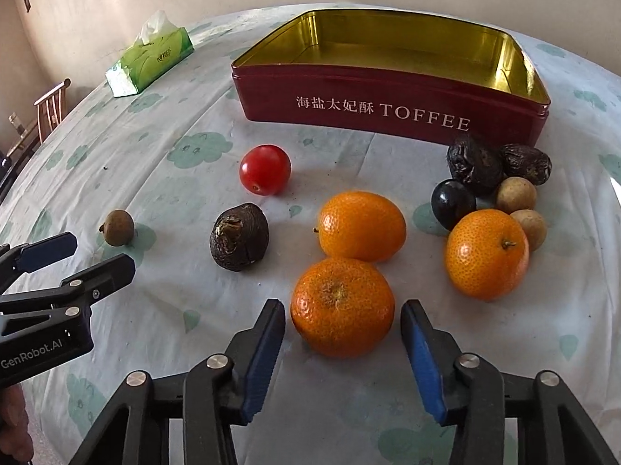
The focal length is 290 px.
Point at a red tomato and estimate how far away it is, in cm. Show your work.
Pixel: (265, 170)
Opposite edges: (265, 144), (265, 196)
Apparent size = 196 - 144 = 52 px
True size ≈ 3.0 cm
Distance from the camera = focal length * true size / apparent size = 290 * 3.0 / 52 = 16.7 cm
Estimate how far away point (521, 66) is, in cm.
18.6
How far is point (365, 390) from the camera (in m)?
0.109
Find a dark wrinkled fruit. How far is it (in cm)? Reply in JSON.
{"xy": [239, 236], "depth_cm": 13.4}
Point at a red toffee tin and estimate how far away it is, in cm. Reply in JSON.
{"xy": [390, 113], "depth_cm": 17.5}
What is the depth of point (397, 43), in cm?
27.6
